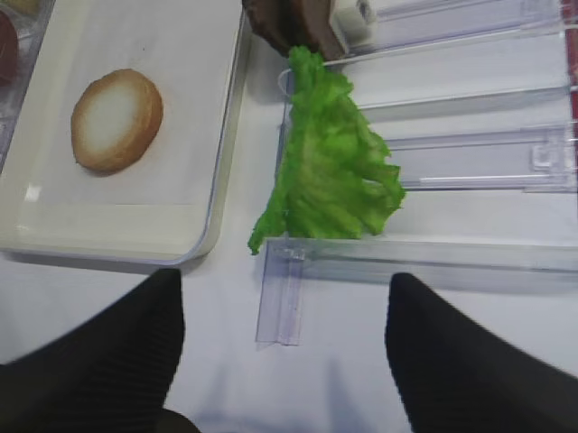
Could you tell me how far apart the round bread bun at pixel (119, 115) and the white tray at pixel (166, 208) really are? 10 centimeters.
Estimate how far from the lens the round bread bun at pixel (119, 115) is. 38 centimeters.
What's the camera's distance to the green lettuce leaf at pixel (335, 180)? 24 centimeters.
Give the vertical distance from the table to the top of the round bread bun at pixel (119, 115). 2 centimeters.
